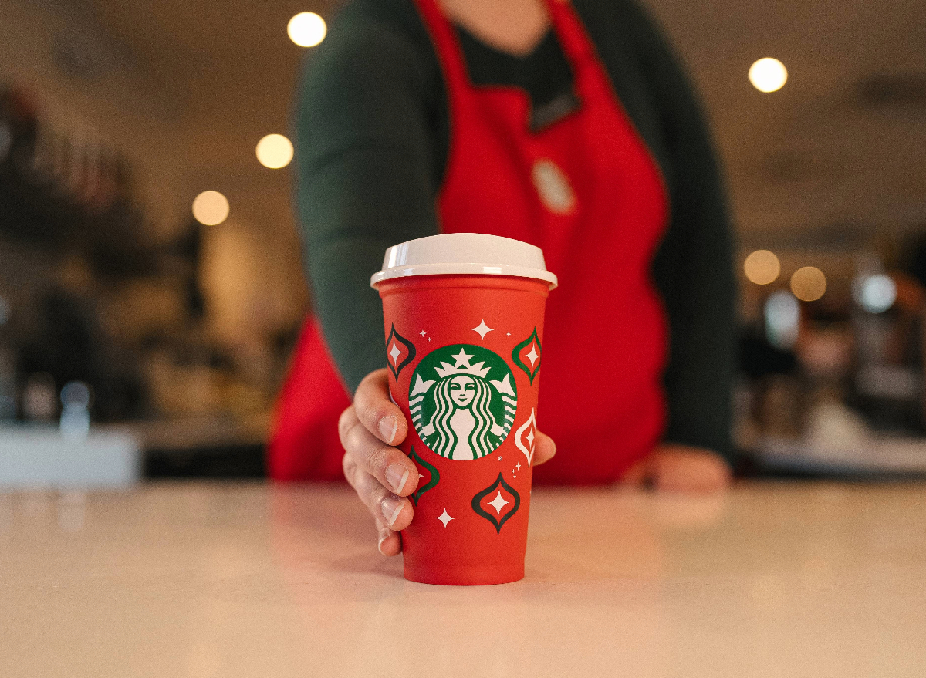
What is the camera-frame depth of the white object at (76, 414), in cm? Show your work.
Edge pixels: (75, 381), (74, 439)
True span across the line of sight ~ 21.2 cm
Span in the image = sqrt((75 - 74)**2 + (439 - 381)**2) = 58 px
Focal length ~ 750 px
Distance = focal length * true span / span in the image = 750 * 21.2 / 58 = 274.1 cm
